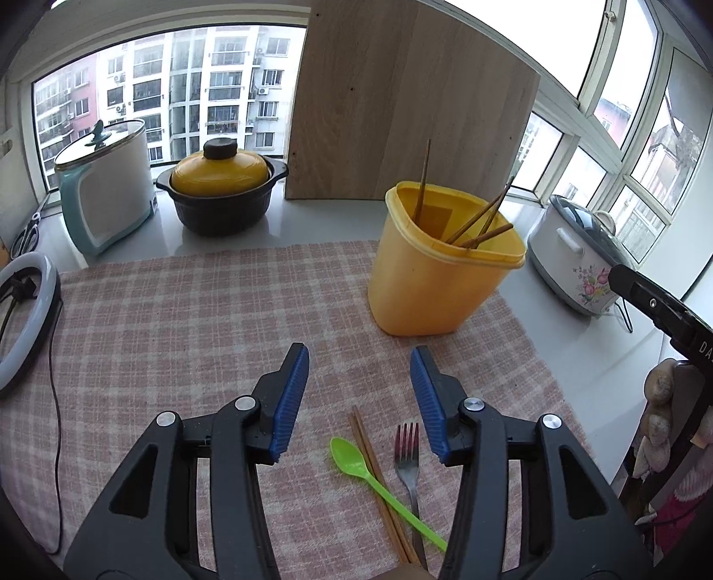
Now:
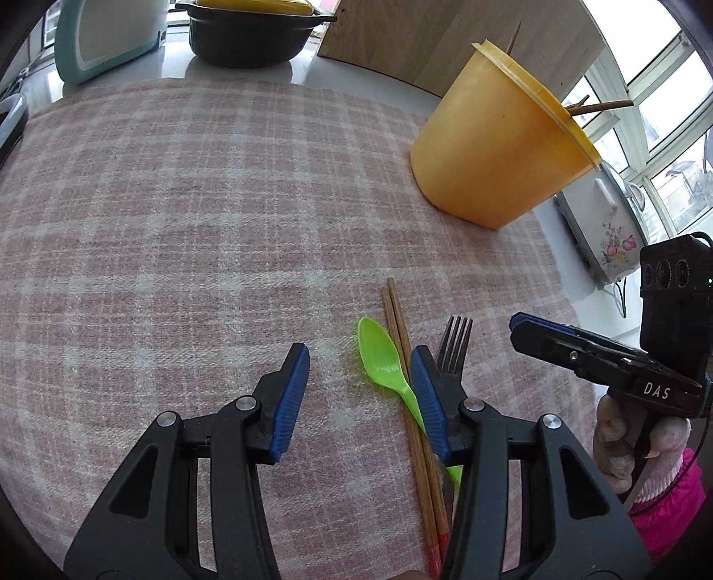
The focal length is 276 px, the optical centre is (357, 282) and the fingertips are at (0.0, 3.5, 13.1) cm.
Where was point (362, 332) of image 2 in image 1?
[334, 446]
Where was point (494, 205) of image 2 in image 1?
[442, 316]
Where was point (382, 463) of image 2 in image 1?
[360, 520]
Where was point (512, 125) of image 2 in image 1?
[421, 274]
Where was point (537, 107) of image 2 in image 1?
[433, 260]
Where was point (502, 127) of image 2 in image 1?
[414, 278]
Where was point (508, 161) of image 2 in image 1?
[430, 297]
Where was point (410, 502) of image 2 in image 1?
[386, 545]
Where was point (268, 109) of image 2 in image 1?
[252, 283]
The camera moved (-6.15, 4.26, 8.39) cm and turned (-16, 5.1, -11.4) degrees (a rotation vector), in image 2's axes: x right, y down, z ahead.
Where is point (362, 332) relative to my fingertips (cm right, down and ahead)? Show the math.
In image 1: (334, 446)
Lens distortion: too large to triangulate
Estimated depth ~ 14.2 cm
Right of the camera = (x - centre x) * depth / focal length = (362 - 357) * 14.2 / 276 = 0.3 cm
Down from the camera = (y - centre y) * depth / focal length = (332 - 282) * 14.2 / 276 = 2.6 cm
Offset = (right, down, depth) - fingertips = (0.3, 2.6, 14.2) - (0.0, 3.5, 13.1) = (0.3, -0.9, 1.1) cm
Between the fingers? maybe
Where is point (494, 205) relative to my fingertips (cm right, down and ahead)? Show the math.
In image 1: (442, 316)
Lens distortion: too large to triangulate
Estimated depth ~ 21.3 cm
Right of the camera ~ 12.0 cm
Down from the camera ~ -6.7 cm
Offset = (right, down, depth) - fingertips = (12.0, -6.7, 21.3) - (0.0, 3.5, 13.1) = (12.0, -10.2, 8.2) cm
Between the fingers? no
